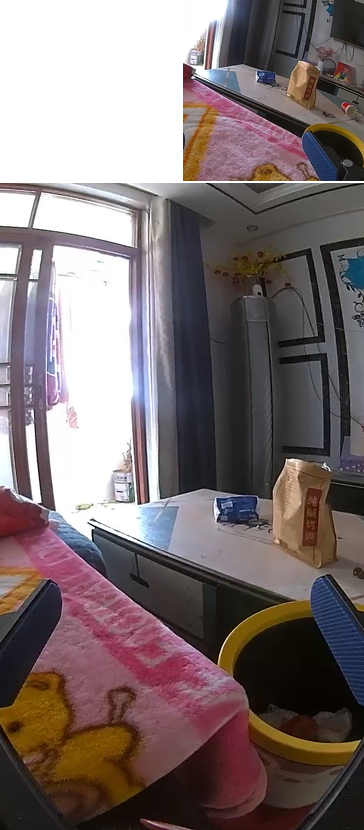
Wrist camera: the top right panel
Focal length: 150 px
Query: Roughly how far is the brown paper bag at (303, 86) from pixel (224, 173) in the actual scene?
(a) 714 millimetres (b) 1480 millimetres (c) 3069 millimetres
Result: a
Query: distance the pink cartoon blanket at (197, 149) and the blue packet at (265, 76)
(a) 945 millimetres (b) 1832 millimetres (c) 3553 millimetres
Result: a
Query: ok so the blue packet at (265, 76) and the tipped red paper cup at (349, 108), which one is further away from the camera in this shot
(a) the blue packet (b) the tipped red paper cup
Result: a
